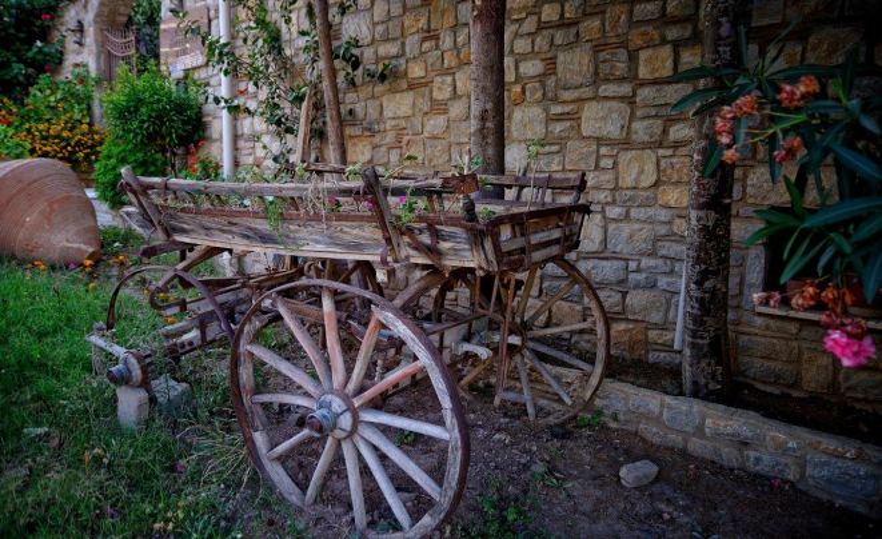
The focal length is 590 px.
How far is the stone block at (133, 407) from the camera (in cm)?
295.9
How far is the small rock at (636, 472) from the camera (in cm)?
274.8
